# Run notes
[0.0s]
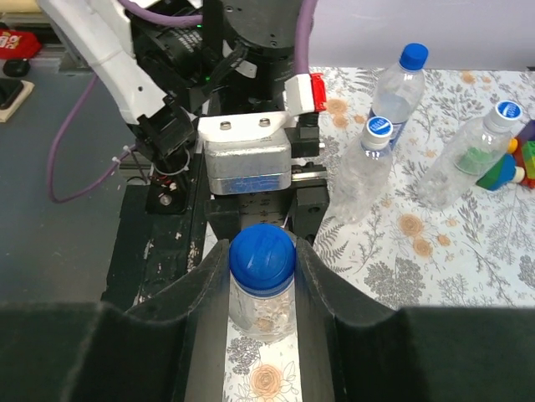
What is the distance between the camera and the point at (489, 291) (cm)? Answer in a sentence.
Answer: The image puts the point at (489, 291) at a depth of 48.5 cm.
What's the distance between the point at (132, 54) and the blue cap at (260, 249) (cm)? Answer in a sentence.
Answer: Going straight from the point at (132, 54) to the blue cap at (260, 249) covers 25.1 cm.
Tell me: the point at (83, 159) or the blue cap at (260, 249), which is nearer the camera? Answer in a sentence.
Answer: Checking the point at (83, 159) against the blue cap at (260, 249), the one with less depth is the blue cap at (260, 249).
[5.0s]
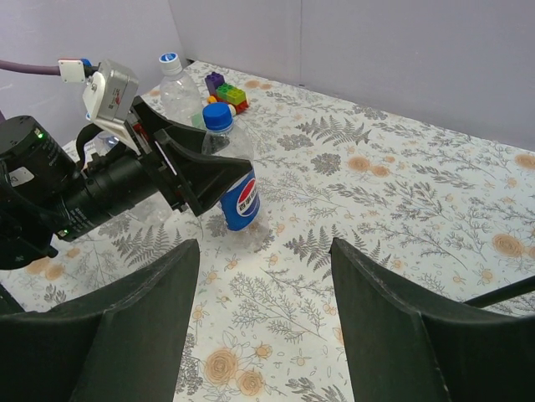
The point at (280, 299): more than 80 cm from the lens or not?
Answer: no
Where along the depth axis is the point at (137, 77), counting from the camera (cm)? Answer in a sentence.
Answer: In camera coordinates, the point at (137, 77) has a depth of 89.2 cm.
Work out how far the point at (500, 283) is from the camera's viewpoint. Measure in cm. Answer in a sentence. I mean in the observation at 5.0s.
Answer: The camera's distance to the point at (500, 283) comes out to 43.5 cm.
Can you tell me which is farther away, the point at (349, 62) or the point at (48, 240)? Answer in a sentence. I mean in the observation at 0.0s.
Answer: Comparing the point at (349, 62) with the point at (48, 240), the object at greater depth is the point at (349, 62).
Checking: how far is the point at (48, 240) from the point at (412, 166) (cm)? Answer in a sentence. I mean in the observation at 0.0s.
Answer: The distance of the point at (48, 240) from the point at (412, 166) is about 63.8 cm.
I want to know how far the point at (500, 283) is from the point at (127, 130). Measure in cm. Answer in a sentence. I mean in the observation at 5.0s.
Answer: The point at (500, 283) and the point at (127, 130) sit about 48.9 cm from each other.
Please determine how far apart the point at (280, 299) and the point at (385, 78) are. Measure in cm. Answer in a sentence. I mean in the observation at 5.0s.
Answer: The Euclidean distance from the point at (280, 299) to the point at (385, 78) measures 50.7 cm.
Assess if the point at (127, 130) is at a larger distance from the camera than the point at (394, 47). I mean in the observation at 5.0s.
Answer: no
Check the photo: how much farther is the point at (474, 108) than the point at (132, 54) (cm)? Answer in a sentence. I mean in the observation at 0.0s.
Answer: The front-to-back separation from the point at (132, 54) back to the point at (474, 108) is 35.9 cm.
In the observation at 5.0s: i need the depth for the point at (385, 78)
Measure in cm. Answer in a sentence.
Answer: The estimated depth of the point at (385, 78) from the camera is 67.7 cm.
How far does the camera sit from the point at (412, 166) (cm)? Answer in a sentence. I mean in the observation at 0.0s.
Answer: From where the picture was taken, the point at (412, 166) is about 59.2 cm away.
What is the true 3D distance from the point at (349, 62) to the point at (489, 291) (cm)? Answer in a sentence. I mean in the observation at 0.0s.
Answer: The distance from the point at (349, 62) to the point at (489, 291) is 56.0 cm.
